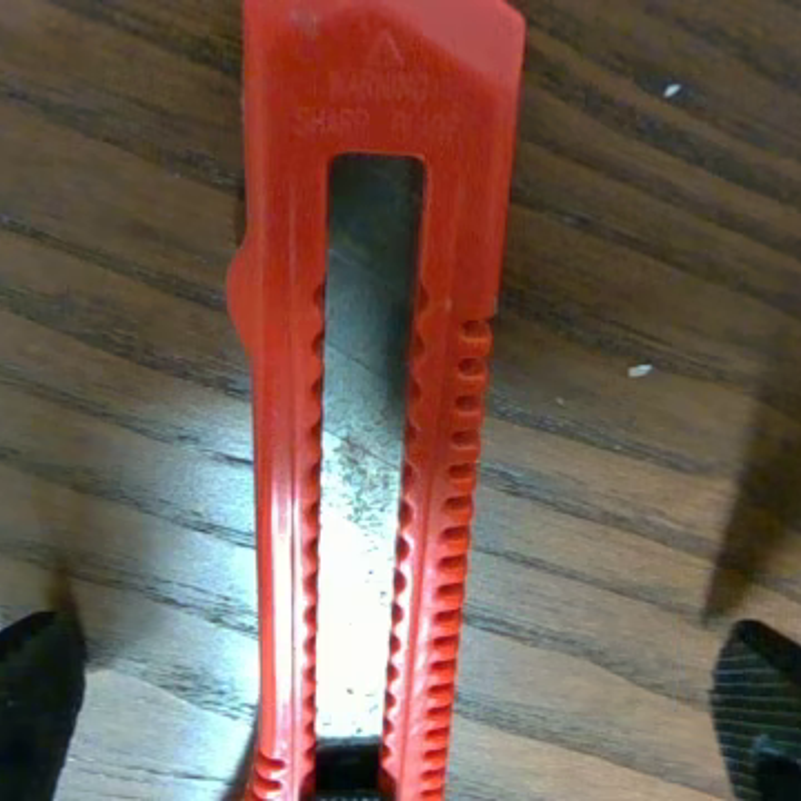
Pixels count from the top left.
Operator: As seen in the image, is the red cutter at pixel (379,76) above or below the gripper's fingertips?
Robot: above
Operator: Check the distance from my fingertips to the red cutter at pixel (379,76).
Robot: 7.0 cm
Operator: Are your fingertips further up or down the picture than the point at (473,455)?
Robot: down
